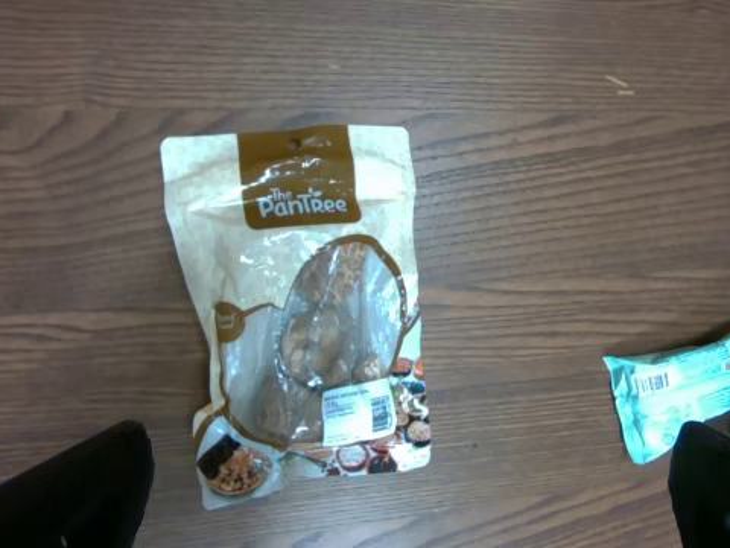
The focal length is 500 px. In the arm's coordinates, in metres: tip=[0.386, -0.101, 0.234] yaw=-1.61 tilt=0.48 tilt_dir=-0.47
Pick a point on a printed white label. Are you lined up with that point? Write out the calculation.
Printed white label: pixel (359, 405)
Spot straight below the gripper: (327, 319)
Offset right in the picture ≈ 0.021 m
Offset up in the picture ≈ -0.054 m
Picture right, in the arm's axes = (cos(yaw), sin(yaw)) = (cos(-1.61), sin(-1.61)) = (-0.039, -0.999)
Picture up, in the arm's axes = (-sin(yaw), cos(yaw)) = (0.999, -0.039)
Move = offset right × picture right + offset up × picture up = 0.021 × (-0.039, -0.999) + (-0.054) × (0.999, -0.039) = (-0.055, -0.019) m
New position = tip + move = (0.386, -0.101) + (-0.055, -0.019) = (0.331, -0.120) m
Distance to move = √((-0.055)² + (-0.019)²) = 0.058 m
Lined up (within 0.02 m)? 0.058 ≥ 0.02, so no
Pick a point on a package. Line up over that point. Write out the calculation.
Package: pixel (291, 200)
Spot straight below the gripper: (327, 319)
Offset right in the picture ≈ -0.023 m
Offset up in the picture ≈ 0.073 m
Picture right, in the arm's axes = (cos(yaw), sin(yaw)) = (cos(-1.61), sin(-1.61)) = (-0.039, -0.999)
Picture up, in the arm's axes = (-sin(yaw), cos(yaw)) = (0.999, -0.039)
Move = offset right × picture right + offset up × picture up = -0.023 × (-0.039, -0.999) + 0.073 × (0.999, -0.039) = (0.074, 0.020) m
New position = tip + move = (0.386, -0.101) + (0.074, 0.020) = (0.460, -0.081) m
Distance to move = √(0.074² + 0.020²) = 0.077 m
Lined up already (within 0.02 m)? 0.077 ≥ 0.02, so no
